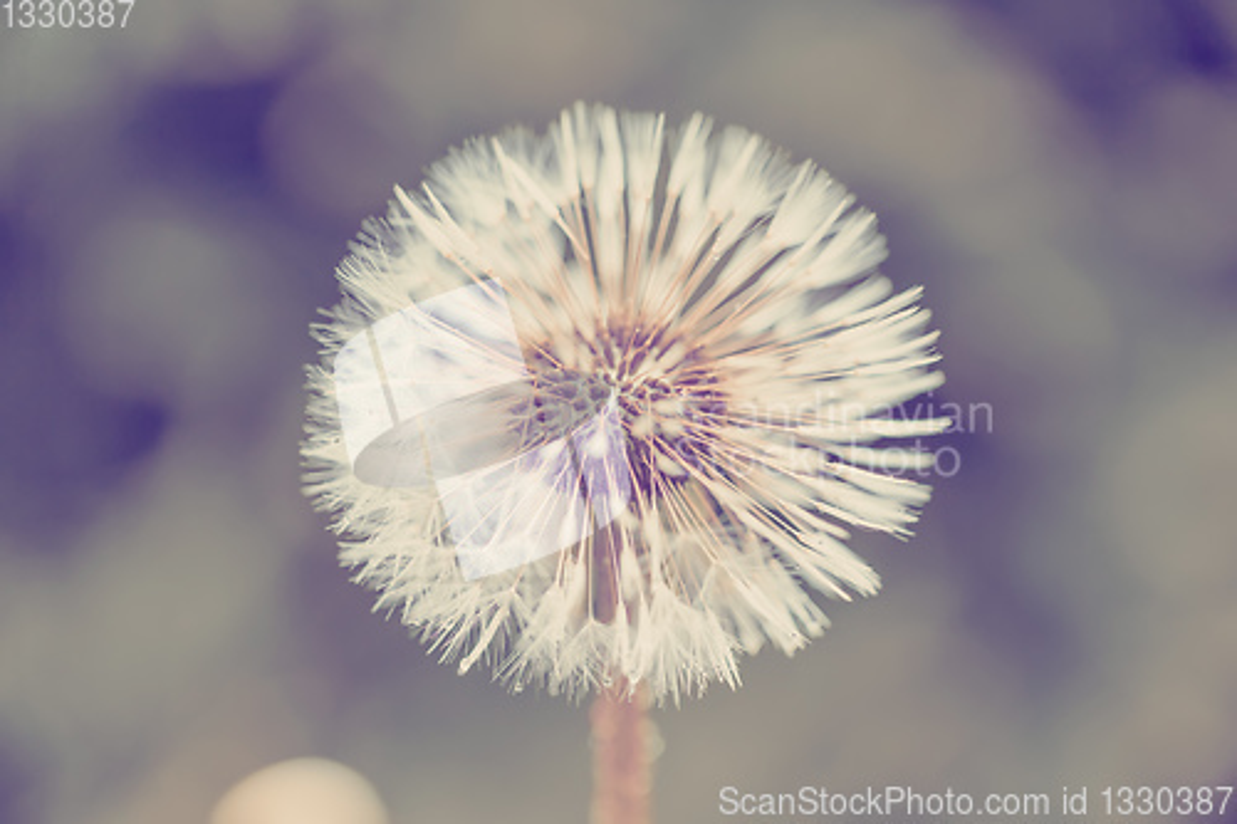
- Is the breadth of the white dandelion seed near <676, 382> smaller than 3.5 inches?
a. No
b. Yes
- b.
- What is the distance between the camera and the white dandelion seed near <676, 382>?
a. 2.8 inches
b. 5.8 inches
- a.
